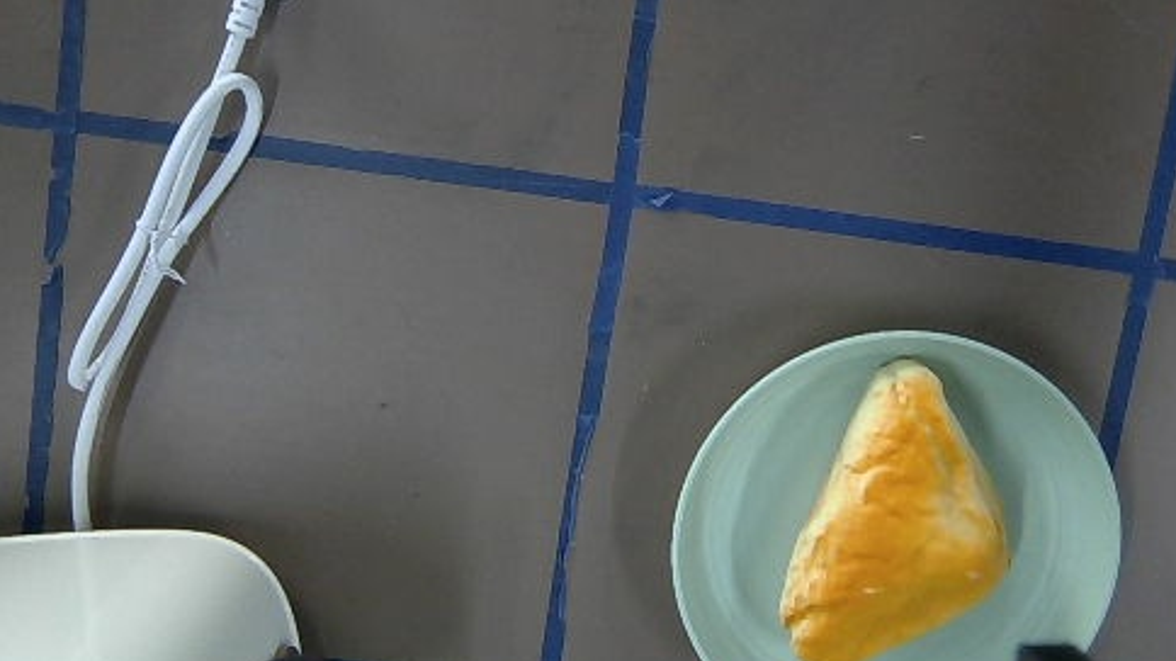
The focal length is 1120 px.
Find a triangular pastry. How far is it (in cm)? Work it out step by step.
Pixel: (902, 545)
Opposite edges: (796, 550), (981, 464)
Apparent span = sqrt((981 - 796)**2 + (550 - 464)**2) = 204 px
Real span ~ 8.7 cm
Depth = focal length * real span / apparent span = 1120 * 8.7 / 204 = 47.8 cm
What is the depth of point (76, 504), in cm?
50.2
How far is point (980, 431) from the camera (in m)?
0.50
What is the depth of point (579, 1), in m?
0.48
